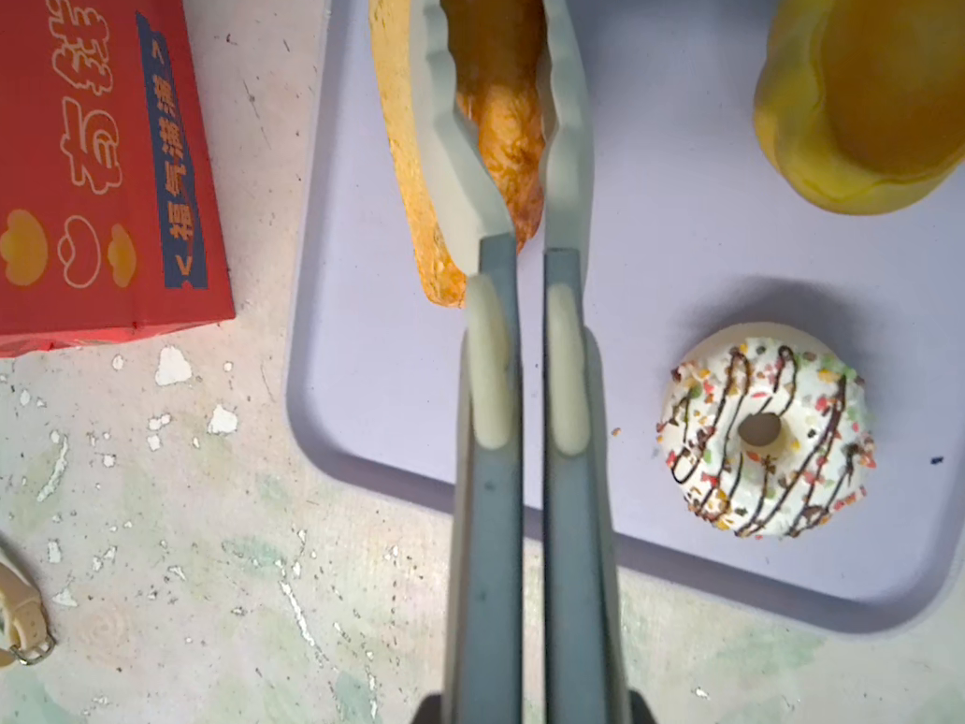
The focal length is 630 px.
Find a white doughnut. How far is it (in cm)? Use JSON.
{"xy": [767, 444], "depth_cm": 22.4}
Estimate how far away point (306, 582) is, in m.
0.302
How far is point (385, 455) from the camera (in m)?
0.281
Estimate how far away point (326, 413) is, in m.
0.286
